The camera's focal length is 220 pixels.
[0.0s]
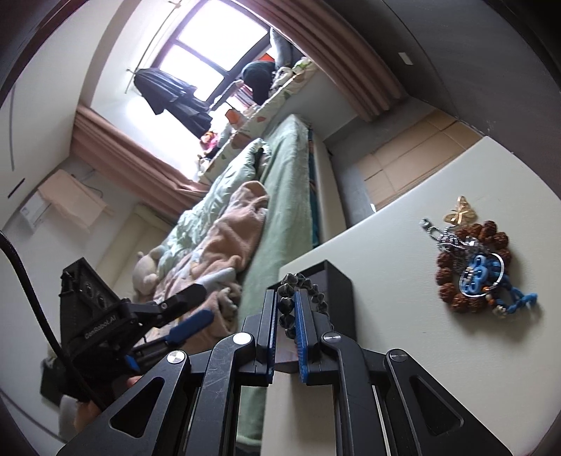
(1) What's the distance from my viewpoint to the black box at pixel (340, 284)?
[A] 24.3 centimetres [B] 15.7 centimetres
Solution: A
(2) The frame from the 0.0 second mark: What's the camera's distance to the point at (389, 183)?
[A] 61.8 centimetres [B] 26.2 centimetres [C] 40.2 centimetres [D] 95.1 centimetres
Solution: D
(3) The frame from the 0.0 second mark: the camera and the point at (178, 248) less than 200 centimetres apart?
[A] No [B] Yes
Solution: B
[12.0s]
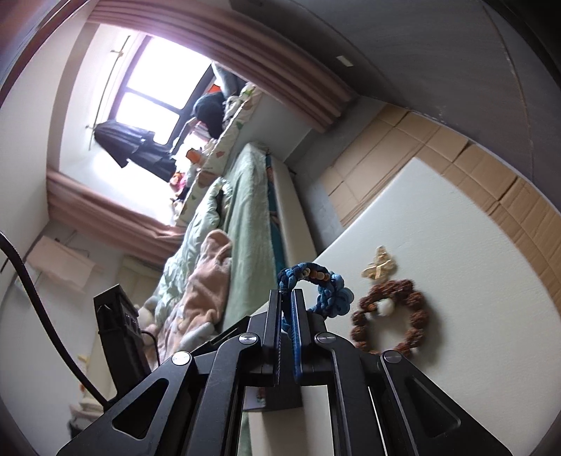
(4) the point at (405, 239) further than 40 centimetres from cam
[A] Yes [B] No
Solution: B
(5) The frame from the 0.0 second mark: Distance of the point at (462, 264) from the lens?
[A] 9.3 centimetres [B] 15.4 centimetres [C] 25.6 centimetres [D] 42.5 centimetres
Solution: B
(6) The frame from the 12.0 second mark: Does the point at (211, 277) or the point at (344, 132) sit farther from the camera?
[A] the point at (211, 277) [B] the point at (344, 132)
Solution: B
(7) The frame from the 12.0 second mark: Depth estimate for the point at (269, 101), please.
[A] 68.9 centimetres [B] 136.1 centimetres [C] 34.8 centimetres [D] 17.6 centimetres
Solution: B
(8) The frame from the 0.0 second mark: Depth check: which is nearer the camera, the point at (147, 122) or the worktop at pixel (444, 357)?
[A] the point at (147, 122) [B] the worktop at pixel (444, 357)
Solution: B
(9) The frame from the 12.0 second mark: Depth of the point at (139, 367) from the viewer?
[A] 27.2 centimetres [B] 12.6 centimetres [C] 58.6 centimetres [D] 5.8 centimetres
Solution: B
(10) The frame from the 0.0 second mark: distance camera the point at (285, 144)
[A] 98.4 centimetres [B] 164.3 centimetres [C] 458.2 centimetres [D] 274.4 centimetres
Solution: A
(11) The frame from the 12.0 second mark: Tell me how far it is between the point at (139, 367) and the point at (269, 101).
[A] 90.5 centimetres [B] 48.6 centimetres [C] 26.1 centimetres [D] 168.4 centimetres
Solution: D
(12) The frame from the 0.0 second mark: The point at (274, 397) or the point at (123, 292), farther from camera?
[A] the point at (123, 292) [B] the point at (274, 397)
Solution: A
